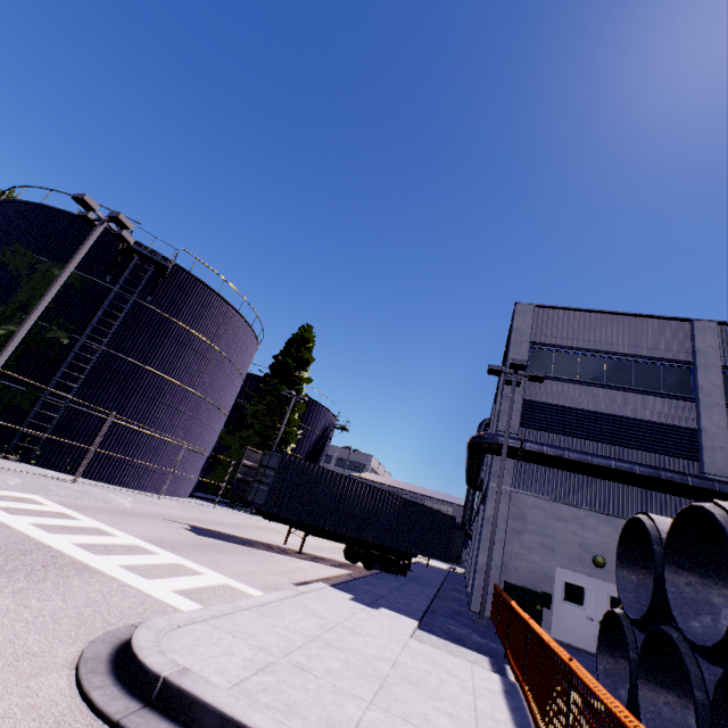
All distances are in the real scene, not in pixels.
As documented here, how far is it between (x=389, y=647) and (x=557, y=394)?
14.8 m

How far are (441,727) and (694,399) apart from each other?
18.5 m

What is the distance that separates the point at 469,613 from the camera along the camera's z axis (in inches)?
552

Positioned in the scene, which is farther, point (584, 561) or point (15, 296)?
point (15, 296)

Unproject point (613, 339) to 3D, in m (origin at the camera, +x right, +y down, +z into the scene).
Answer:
(12.56, -1.23, 18.31)

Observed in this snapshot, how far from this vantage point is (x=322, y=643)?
572 centimetres

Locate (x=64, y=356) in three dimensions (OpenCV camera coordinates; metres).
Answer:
(-14.59, -0.36, 17.72)

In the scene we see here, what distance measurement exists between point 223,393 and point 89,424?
27.1 feet

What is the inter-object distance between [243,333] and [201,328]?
382cm

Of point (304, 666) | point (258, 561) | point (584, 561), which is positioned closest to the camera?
point (304, 666)

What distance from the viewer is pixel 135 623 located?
192 inches

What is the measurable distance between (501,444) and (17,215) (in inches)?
1076

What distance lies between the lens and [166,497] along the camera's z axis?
1978 cm

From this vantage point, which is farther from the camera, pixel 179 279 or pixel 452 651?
pixel 179 279

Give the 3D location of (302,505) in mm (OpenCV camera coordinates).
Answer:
(-2662, 6082, 15633)

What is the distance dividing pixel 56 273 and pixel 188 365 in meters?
7.55

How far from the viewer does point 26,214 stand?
63.9 feet

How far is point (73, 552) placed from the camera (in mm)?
7141

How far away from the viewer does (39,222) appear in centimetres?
1925

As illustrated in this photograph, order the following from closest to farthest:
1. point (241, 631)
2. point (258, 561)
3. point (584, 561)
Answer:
point (241, 631)
point (258, 561)
point (584, 561)

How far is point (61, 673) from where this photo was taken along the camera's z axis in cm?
356

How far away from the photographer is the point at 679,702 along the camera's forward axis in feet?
19.4

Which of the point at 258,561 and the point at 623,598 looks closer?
the point at 623,598
